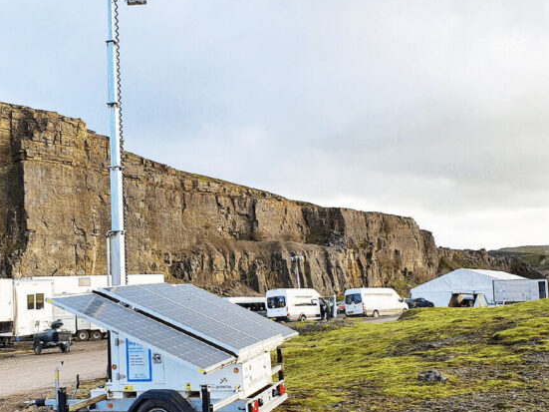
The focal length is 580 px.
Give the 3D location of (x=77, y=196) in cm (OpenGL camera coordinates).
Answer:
(-2502, 126, -7219)

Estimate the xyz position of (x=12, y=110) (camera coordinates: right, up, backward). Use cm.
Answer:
(-3199, 1168, -6937)

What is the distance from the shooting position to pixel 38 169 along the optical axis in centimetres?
6815

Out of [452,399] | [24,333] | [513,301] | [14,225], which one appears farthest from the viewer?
[14,225]

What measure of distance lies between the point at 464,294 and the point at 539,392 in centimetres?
3978

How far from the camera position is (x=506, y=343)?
51.9 ft

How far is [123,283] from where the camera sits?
13843 millimetres

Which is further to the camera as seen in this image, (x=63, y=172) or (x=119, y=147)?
(x=63, y=172)

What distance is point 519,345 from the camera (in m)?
15.2

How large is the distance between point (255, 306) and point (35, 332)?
26677 mm

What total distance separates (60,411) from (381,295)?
159ft

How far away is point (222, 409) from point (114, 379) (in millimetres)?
1820

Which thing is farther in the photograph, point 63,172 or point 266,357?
point 63,172

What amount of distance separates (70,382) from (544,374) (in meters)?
13.0

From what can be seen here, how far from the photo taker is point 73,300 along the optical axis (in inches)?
363

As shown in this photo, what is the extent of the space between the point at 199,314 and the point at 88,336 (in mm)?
28460

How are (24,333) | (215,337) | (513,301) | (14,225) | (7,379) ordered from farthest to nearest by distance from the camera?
(14,225) > (513,301) > (24,333) > (7,379) > (215,337)

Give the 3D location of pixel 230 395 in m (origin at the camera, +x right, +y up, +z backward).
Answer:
(-0.67, -2.89, -8.71)

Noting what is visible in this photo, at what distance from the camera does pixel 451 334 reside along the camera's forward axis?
18.9 m

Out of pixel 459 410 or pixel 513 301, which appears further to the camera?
pixel 513 301

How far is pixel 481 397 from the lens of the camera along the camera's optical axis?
35.8 feet

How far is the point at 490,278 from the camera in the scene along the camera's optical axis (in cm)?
4693

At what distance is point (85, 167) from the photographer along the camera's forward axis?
75397 millimetres
